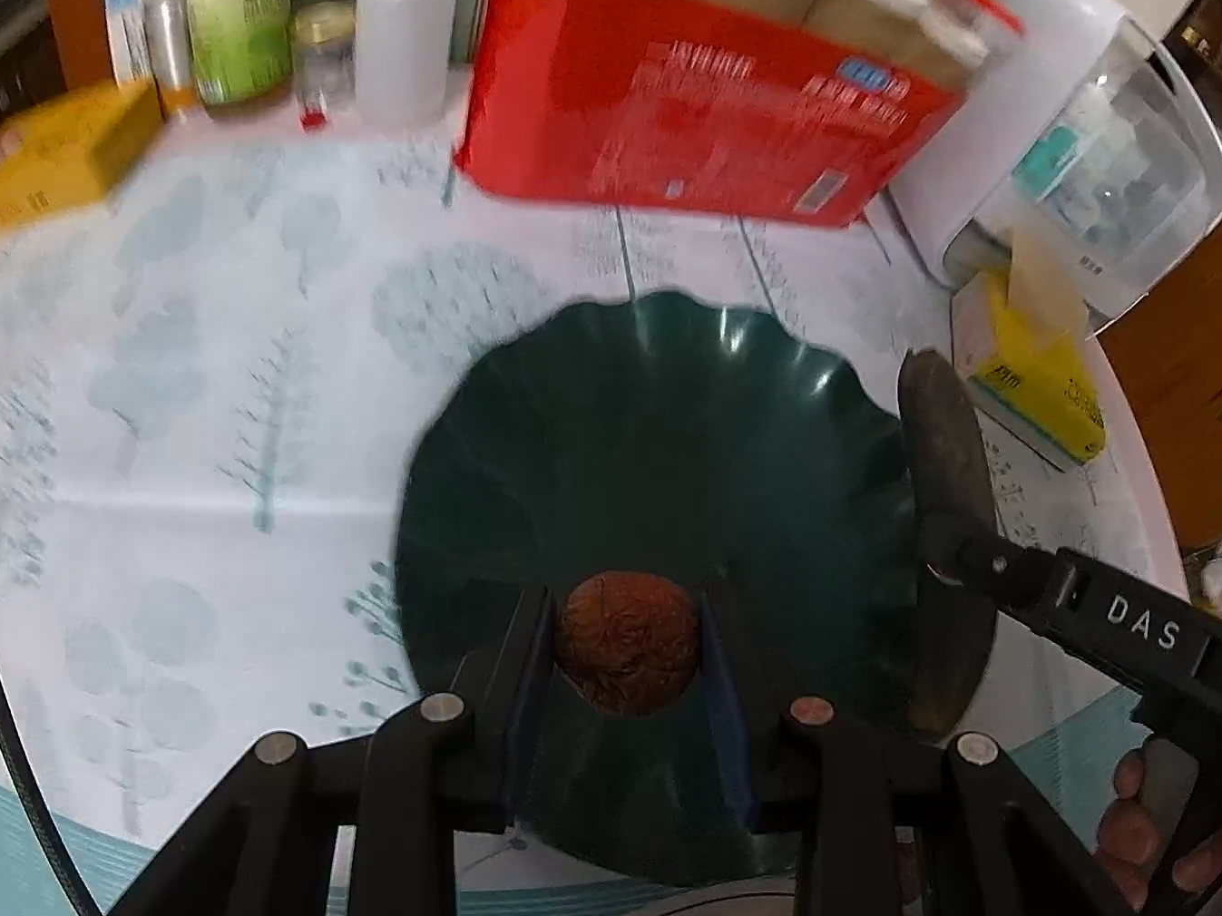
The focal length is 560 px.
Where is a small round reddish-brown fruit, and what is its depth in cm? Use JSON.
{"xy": [628, 645], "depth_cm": 10.5}
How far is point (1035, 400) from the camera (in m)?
0.298
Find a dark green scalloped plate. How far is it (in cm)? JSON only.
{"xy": [673, 436], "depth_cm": 24.0}
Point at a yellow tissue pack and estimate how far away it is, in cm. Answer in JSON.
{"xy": [1031, 384], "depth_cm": 29.1}
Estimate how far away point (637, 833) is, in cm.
15.8
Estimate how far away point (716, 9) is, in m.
0.175
